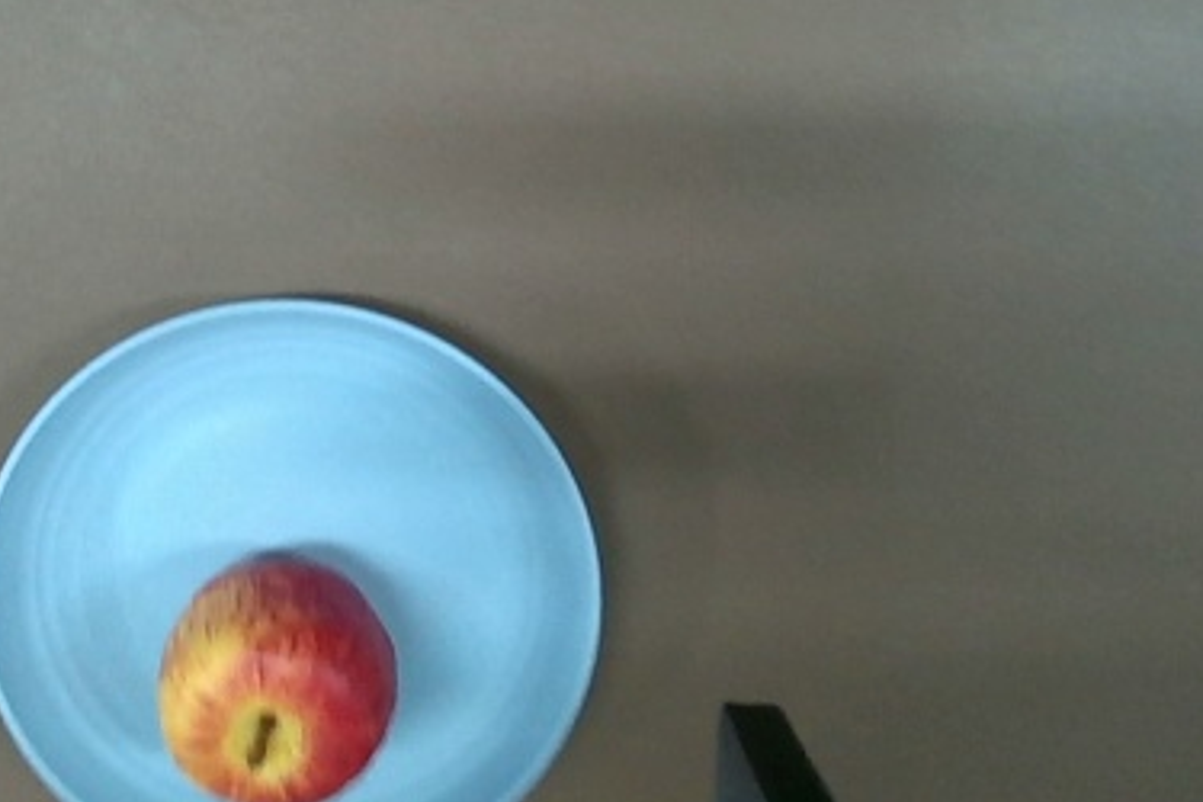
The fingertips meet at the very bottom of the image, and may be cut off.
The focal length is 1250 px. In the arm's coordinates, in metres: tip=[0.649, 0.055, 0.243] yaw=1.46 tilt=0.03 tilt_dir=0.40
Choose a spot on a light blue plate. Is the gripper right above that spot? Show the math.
Light blue plate: pixel (325, 428)
Spot straight below the gripper: (387, 412)
Error right in the image ≈ -0.021 m
Error up in the image ≈ -0.005 m
Image right, in the arm's axes = (cos(yaw), sin(yaw)) = (cos(1.46), sin(1.46)) = (0.111, 0.994)
Image up, in the arm's axes = (-sin(yaw), cos(yaw)) = (-0.994, 0.111)
Move = error right × image right + error up × image up = -0.021 × (0.111, 0.994) + (-0.005) × (-0.994, 0.111) = (0.003, -0.021) m
Target = tip + move = (0.649, 0.055) + (0.003, -0.021) = (0.652, 0.034) m
Length of the move = √(0.003² + (-0.021)²) = 0.021 m
Lined up (within 0.02 m)? 0.021 ≥ 0.02, so no
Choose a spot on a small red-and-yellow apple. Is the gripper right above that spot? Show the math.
Small red-and-yellow apple: pixel (280, 668)
Spot straight below the gripper: (387, 412)
Error right in the image ≈ -0.032 m
Error up in the image ≈ -0.065 m
Image right, in the arm's axes = (cos(yaw), sin(yaw)) = (cos(1.46), sin(1.46)) = (0.111, 0.994)
Image up, in the arm's axes = (-sin(yaw), cos(yaw)) = (-0.994, 0.111)
Move = error right × image right + error up × image up = -0.032 × (0.111, 0.994) + (-0.065) × (-0.994, 0.111) = (0.061, -0.039) m
Target = tip + move = (0.649, 0.055) + (0.061, -0.039) = (0.710, 0.016) m
Length of the move = √(0.061² + (-0.039)²) = 0.072 m
Lined up (within 0.02 m)? 0.072 ≥ 0.02, so no
